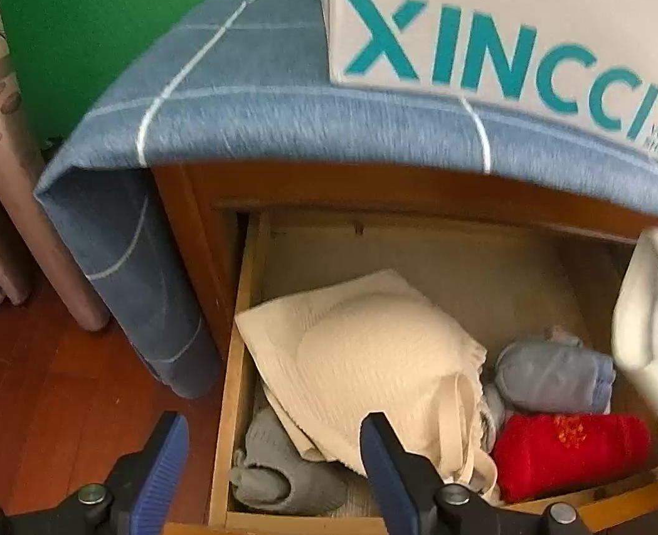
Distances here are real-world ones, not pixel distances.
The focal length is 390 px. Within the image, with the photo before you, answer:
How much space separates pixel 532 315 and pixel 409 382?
0.729 feet

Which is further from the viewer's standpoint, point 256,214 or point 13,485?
point 13,485

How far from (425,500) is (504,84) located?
0.16 metres

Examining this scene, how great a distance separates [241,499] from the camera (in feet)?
0.58

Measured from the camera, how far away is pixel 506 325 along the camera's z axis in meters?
0.35

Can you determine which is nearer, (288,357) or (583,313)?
(288,357)

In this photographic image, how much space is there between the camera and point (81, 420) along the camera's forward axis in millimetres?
497

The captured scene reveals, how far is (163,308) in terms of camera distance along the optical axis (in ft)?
0.83

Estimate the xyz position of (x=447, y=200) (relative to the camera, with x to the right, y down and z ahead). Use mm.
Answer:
(72, -41, 225)

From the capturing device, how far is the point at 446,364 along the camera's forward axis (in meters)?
0.23

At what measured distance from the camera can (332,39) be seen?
0.14 m

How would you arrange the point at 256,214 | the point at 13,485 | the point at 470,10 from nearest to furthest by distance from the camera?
the point at 470,10, the point at 256,214, the point at 13,485

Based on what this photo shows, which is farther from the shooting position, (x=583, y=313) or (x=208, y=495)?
(x=208, y=495)

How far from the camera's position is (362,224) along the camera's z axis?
40.1cm

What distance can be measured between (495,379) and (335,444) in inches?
5.77

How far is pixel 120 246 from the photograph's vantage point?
19.3cm

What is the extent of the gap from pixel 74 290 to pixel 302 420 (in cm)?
47.9

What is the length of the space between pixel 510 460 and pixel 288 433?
15.1cm

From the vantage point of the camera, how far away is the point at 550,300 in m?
0.38

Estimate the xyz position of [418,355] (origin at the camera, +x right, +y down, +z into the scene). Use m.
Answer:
(0.055, 0.052, 0.225)

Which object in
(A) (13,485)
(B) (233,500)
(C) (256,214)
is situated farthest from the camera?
(A) (13,485)

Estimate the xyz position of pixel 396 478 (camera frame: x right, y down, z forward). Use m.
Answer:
(0.018, 0.052, 0.085)

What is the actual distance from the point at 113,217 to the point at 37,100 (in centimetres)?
63.0
